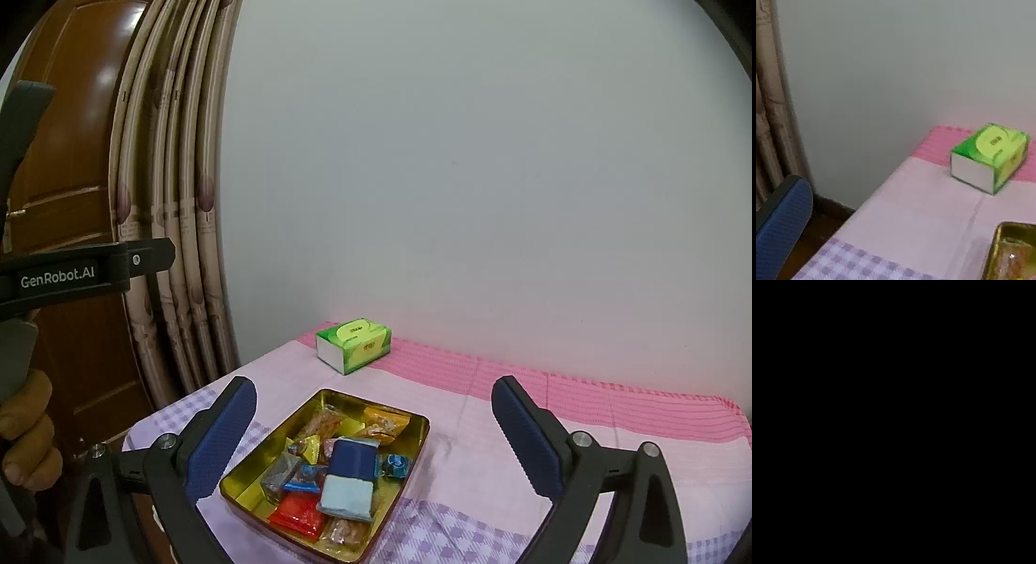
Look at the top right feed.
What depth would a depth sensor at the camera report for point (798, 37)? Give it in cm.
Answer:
approximately 90 centimetres
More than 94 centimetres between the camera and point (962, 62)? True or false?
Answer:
false
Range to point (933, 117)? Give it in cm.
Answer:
approximately 79 centimetres
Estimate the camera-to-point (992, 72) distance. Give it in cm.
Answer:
approximately 65 centimetres
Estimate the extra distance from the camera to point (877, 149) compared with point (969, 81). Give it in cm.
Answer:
approximately 25 centimetres
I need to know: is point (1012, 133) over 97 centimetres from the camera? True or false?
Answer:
false
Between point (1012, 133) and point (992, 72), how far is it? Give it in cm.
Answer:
approximately 14 centimetres
